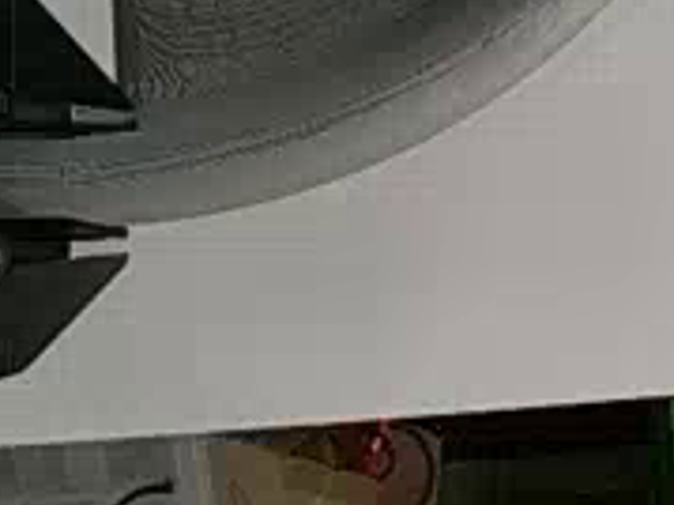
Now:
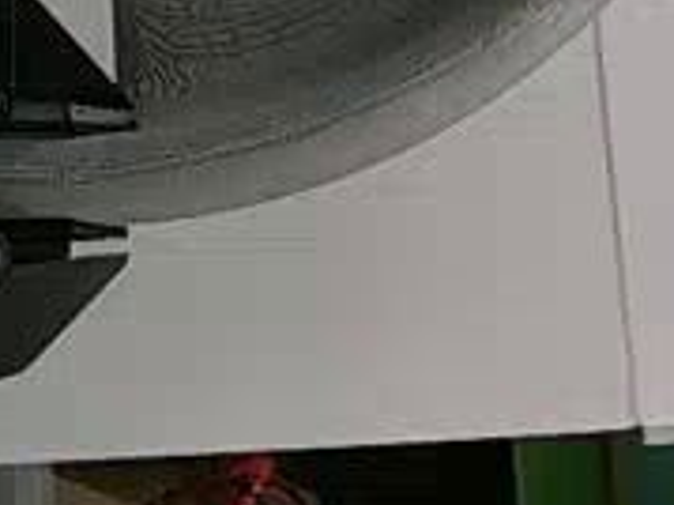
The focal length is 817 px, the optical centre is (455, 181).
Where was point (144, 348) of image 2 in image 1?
[343, 319]
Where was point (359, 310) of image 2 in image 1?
[548, 277]
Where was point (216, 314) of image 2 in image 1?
[410, 285]
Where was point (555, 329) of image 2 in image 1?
out of view
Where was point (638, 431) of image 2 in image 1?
out of view
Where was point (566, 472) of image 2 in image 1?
out of view
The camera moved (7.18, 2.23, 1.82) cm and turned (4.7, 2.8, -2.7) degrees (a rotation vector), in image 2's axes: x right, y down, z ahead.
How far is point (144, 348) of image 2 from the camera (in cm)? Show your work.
Match in image 1: (343, 319)
Lens distortion: small
Corrected for the turn = (343, 319) rotated by (-4.7, -2.8, 2.7) degrees = (292, 384)
Disparity in x = 292 - 144 = 148 px
Pixels from centre = 292 - 455 = -163 px
Depth = (focal length * move right - pixels from centre * move ahead) / disparity = (817 * 7.18 - (-163) * 1.82) / 148 = (5866.06 - (-296.66)) / 148 = 6162.72 / 148 = 41.6 cm
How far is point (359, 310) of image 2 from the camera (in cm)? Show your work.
Match in image 1: (548, 277)
Lens distortion: small
Corrected for the turn = (548, 277) rotated by (-4.7, -2.8, 2.7) degrees = (502, 349)
Disparity in x = 502 - 359 = 143 px
Pixels from centre = 502 - 455 = 47 px
Depth = (focal length * move right - pixels from centre * move ahead) / disparity = (817 * 7.18 - 47 * 1.82) / 143 = (5866.06 - 85.54) / 143 = 5780.52 / 143 = 40.4 cm
